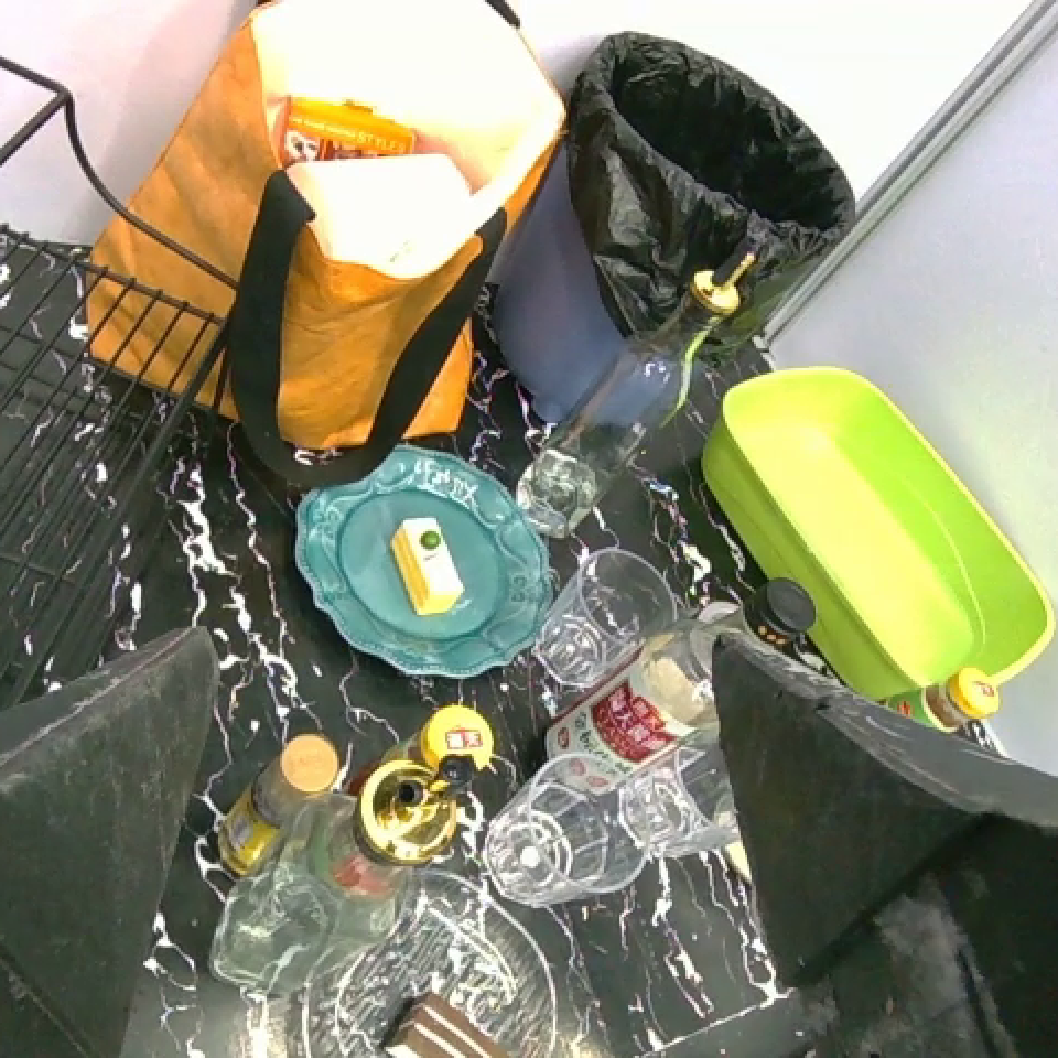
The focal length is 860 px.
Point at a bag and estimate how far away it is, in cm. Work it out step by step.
Position in the image: (316, 351)
Opposite edges: (190, 112), (476, 294)
Span in the image = √((476 − 190)² + (294 − 112)²) = 339 px
Physical span ≈ 20.7 cm
Depth = focal length × physical span ÷ span in the image = 860 × 20.7 ÷ 339 = 52.5 cm
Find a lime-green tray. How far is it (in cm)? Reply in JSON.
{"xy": [840, 497], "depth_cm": 94.6}
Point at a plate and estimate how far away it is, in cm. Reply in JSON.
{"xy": [344, 560], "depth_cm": 64.6}
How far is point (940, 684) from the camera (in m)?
0.58
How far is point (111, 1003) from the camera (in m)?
0.11
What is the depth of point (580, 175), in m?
0.65
